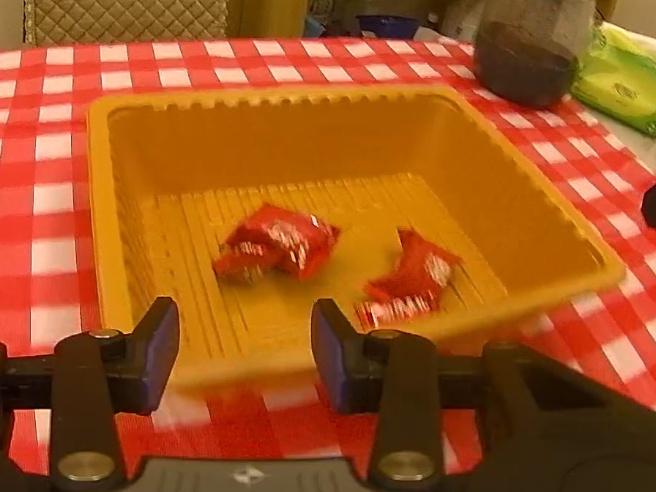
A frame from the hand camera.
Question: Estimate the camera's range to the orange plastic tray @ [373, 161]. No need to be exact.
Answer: 16 inches

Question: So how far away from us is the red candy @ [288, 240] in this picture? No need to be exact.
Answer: 12 inches

